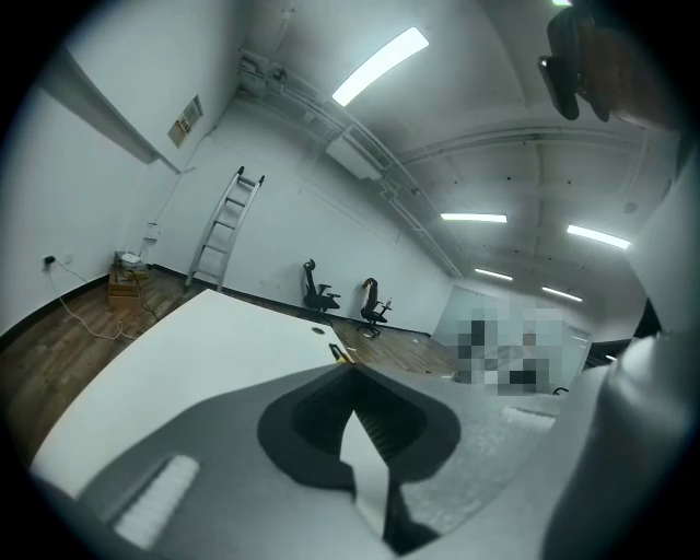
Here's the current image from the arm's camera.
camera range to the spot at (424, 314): 17.4 ft.
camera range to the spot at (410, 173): 9.2 ft.
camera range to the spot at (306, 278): 9.6 ft.
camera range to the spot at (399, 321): 15.0 ft.
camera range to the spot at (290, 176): 7.7 ft.
